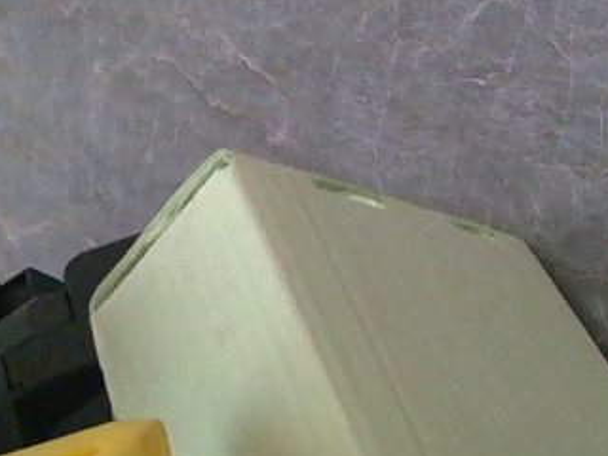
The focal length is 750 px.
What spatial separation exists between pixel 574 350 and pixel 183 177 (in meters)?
0.20

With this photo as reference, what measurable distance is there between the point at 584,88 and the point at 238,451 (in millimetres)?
120

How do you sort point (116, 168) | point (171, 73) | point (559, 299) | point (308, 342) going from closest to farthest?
point (308, 342), point (559, 299), point (171, 73), point (116, 168)

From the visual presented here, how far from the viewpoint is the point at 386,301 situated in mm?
117

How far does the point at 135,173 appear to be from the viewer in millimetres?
348

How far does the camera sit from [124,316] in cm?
13.0

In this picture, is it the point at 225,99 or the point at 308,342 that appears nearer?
the point at 308,342

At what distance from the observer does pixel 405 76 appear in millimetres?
218

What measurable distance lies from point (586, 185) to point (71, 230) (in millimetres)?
296

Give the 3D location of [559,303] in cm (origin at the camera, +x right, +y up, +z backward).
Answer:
(6.0, -1.8, -17.0)

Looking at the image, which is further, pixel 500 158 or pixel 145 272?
pixel 500 158

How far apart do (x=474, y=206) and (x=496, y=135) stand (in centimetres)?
2.0

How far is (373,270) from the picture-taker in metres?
0.12

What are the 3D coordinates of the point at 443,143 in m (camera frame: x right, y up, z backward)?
(0.040, 0.024, -0.207)

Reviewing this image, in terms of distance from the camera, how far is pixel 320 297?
0.346ft

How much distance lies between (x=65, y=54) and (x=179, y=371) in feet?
1.08

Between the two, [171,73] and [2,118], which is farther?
[2,118]

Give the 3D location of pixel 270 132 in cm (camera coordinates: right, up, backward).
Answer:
(-1.2, 3.5, -27.0)

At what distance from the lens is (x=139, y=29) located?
13.52 inches

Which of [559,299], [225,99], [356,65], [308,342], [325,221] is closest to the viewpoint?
[308,342]

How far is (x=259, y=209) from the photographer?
0.361ft

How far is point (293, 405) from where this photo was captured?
99 millimetres

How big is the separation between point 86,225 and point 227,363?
0.29m
